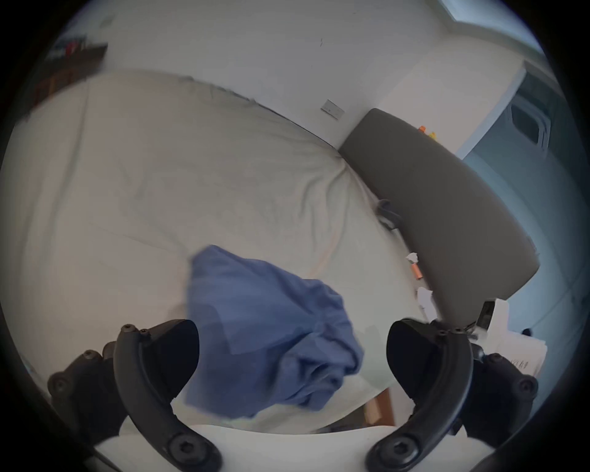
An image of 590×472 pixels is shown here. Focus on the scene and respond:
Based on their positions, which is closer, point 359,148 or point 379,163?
point 379,163

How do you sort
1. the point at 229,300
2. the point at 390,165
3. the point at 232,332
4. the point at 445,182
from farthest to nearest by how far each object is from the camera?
the point at 390,165, the point at 445,182, the point at 229,300, the point at 232,332

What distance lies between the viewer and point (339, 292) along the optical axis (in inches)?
11.98

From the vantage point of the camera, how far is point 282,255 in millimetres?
287

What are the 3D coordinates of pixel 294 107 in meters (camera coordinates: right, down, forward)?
(-0.006, -0.951, 1.057)

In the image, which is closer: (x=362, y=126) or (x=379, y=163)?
(x=379, y=163)

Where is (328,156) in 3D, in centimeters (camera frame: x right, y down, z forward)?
(19.3, -46.2, 92.9)

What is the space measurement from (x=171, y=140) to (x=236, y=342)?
42.6 cm

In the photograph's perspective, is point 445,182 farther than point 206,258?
Yes

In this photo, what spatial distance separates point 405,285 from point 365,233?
21.7cm

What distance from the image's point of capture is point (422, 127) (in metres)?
0.72

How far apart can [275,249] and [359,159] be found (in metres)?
1.11

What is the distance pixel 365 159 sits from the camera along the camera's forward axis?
1.06m

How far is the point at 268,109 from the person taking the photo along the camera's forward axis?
1.01m

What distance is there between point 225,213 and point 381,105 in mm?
1526

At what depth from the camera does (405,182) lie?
775 millimetres

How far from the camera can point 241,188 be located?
333mm

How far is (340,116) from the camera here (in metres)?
1.14

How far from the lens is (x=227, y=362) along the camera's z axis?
5.50 inches

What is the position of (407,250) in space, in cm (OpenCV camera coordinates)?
(52.1, 6.3, 70.2)

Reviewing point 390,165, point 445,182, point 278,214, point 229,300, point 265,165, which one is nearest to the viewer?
point 229,300

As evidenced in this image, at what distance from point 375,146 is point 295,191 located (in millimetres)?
912

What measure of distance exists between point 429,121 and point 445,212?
63.2 centimetres
